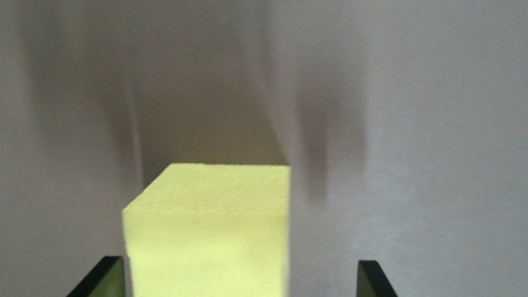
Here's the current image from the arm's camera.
alignment move for the yellow block at pixel (209, 274)? Reply in plain English.
Answer: Move 0.9cm to the left and 1.5cm up.
